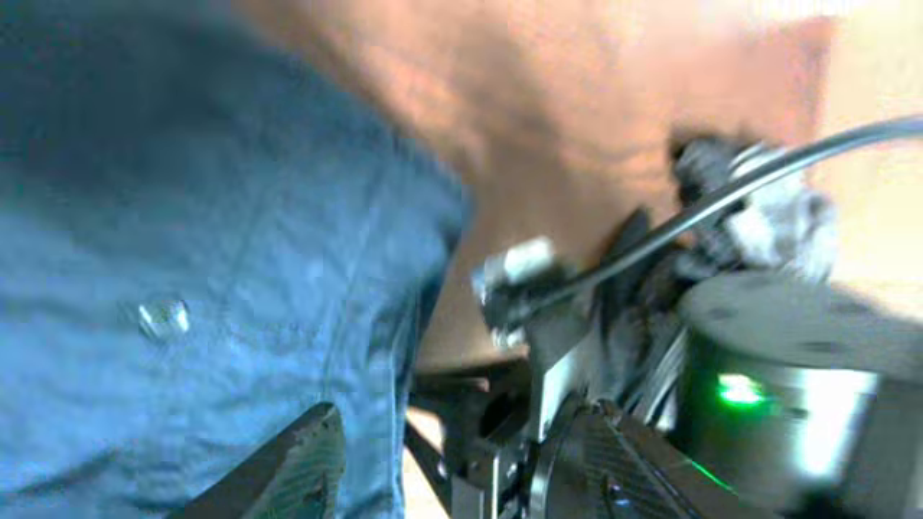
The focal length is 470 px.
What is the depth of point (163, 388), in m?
0.21
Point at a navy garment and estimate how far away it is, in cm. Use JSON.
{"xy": [217, 193], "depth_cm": 21.7}
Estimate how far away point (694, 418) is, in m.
0.14
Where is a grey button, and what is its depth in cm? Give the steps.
Position in the image: (162, 312)
Endpoints: (163, 299), (163, 340)
Span in the image = 340 − 299 = 41 px
Real span ≈ 1.9 cm
Distance = focal length × real span ÷ span in the image = 470 × 1.9 ÷ 41 = 21.8 cm
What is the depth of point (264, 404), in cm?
23.9
